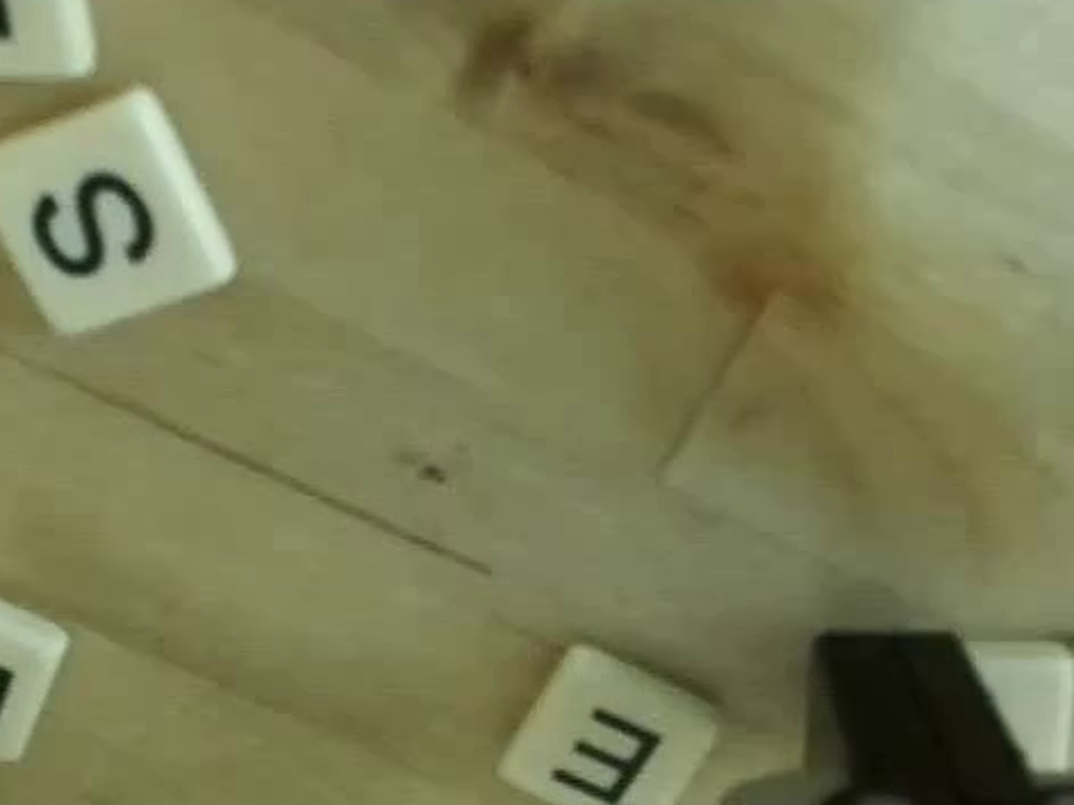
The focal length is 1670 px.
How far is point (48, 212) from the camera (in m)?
0.152
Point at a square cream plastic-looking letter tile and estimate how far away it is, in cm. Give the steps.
Location: (620, 731)
Edges: (533, 705), (687, 782)
Size in pixels = √((687 − 533)² + (782 − 705)²) = 172 px
Real size ≈ 1.9 cm
Depth = focal length × real size / size in pixels = 1670 × 1.9 / 172 = 18.4 cm
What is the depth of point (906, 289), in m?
0.153
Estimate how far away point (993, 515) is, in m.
0.165
